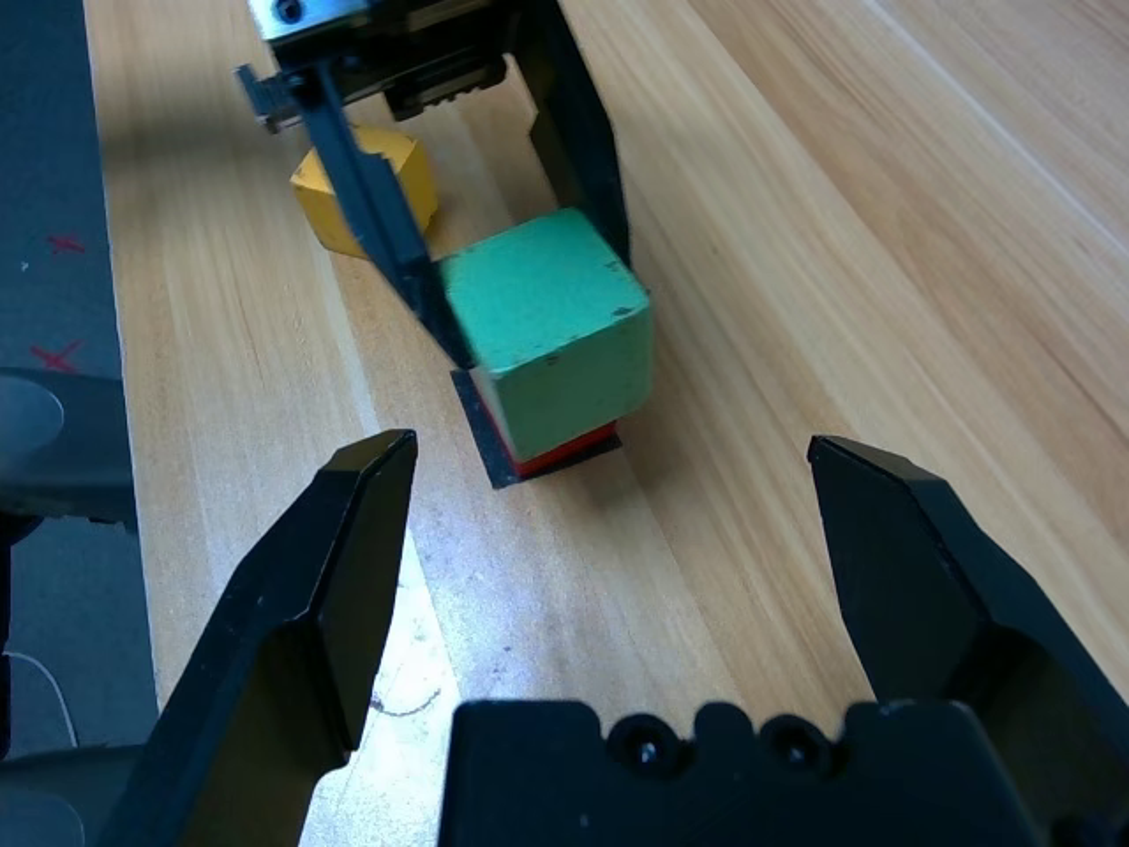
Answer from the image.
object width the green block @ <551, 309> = 4.3 centimetres.
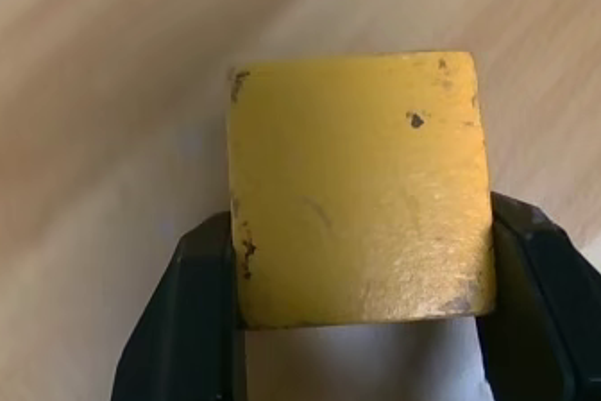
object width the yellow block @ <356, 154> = 3.9 centimetres.
